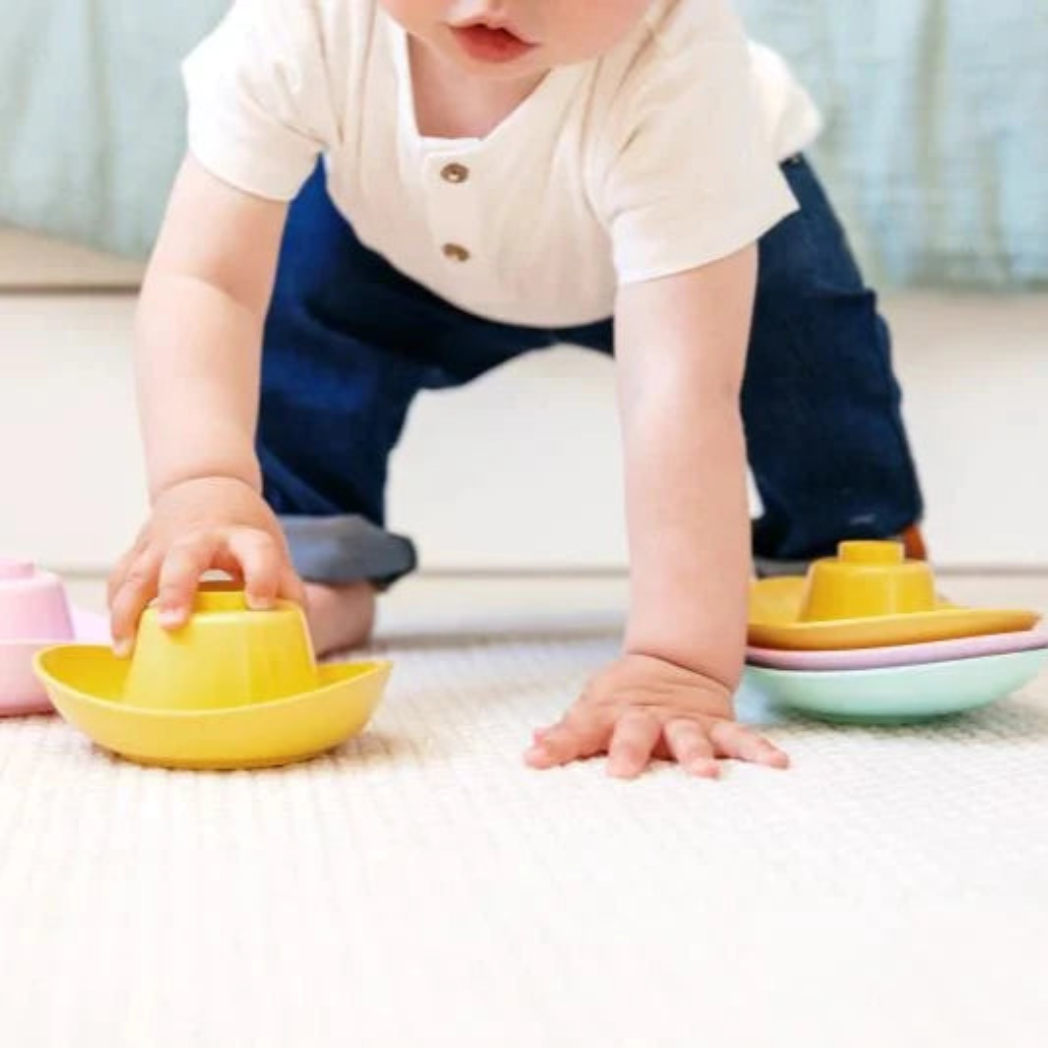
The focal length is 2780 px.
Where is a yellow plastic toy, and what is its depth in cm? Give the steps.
Location: (213, 691)
Opposite edges: (44, 683), (382, 691)
Apparent size = √((382 − 44)² + (691 − 683)²) = 338 px
Real size ≈ 11.6 cm
Depth = focal length × real size / apparent size = 2780 × 11.6 / 338 = 95.4 cm
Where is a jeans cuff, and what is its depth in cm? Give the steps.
Location: (347, 551)
Opposite edges: (288, 539), (417, 563)
Apparent size = √((417 − 288)² + (563 − 539)²) = 131 px
Real size ≈ 6.1 cm
Depth = focal length × real size / apparent size = 2780 × 6.1 / 131 = 129.5 cm
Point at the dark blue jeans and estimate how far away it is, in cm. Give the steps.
Location: (435, 347)
Opposite edges: (264, 382), (895, 394)
Apparent size = √((895 − 264)² + (394 − 382)²) = 631 px
Real size ≈ 29.7 cm
Depth = focal length × real size / apparent size = 2780 × 29.7 / 631 = 130.8 cm
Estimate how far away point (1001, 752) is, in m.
0.988
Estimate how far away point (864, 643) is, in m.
1.015
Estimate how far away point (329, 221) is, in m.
1.270
